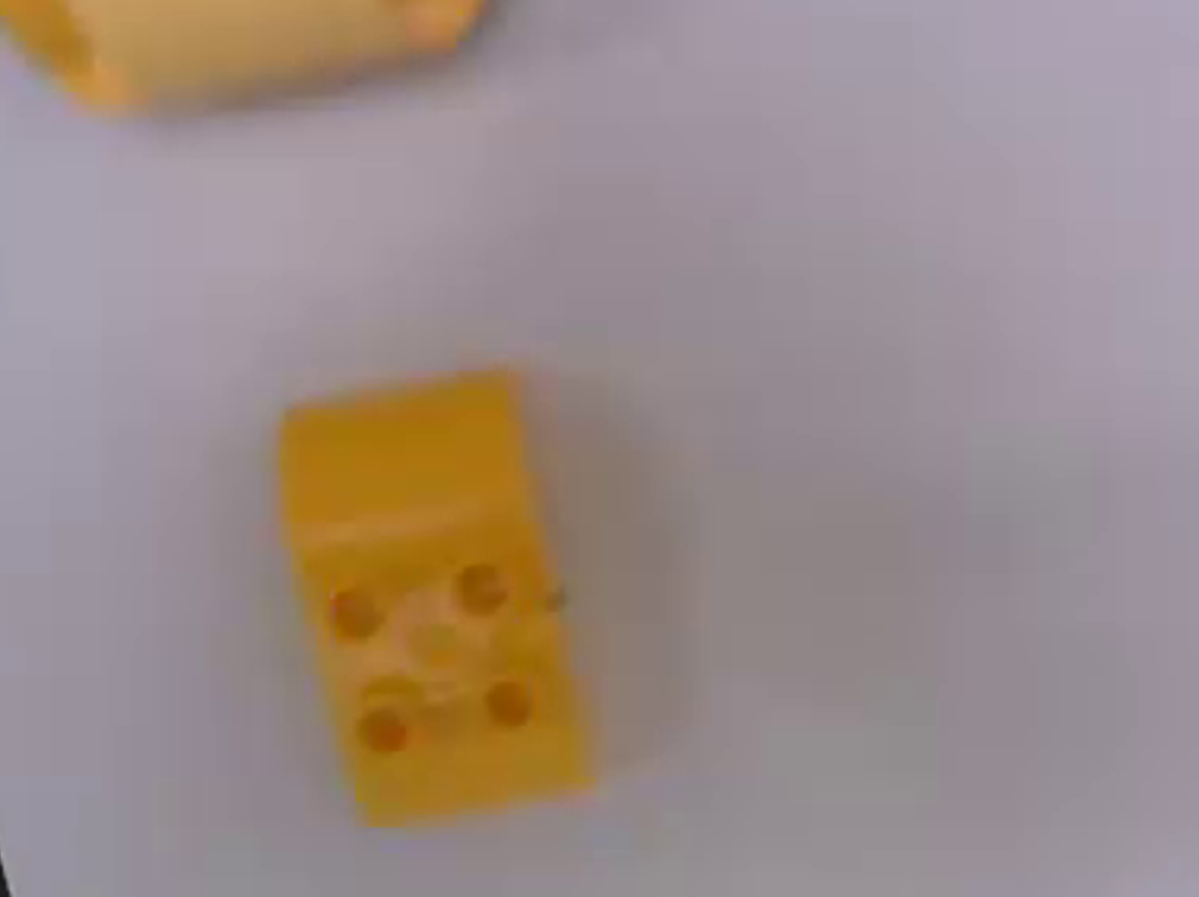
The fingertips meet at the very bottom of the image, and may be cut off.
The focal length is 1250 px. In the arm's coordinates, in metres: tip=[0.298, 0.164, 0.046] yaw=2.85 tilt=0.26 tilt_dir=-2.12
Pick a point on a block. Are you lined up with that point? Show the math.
Block: at (439, 594)
Going straight down, the gripper lands at: (582, 564)
Error right in the picture: about -0.019 m
Error up in the picture: about 0.004 m
Picture right, in the arm's axes = (cos(yaw), sin(yaw)) = (cos(2.85), sin(2.85)) = (-0.958, 0.287)
Picture up, in the arm's axes = (-sin(yaw), cos(yaw)) = (-0.287, -0.958)
Move = error right * picture right + error up * picture up = -0.019 * (-0.958, 0.287) + 0.004 * (-0.287, -0.958) = (0.017, -0.009) m
Target = tip + move = (0.298, 0.164) + (0.017, -0.009) = (0.315, 0.155) m
Length of the move = sqrt(0.017^2 + (-0.009)^2) = 0.019 m
Lined up (within 0.02 m)? 0.019 < 0.02, so yes
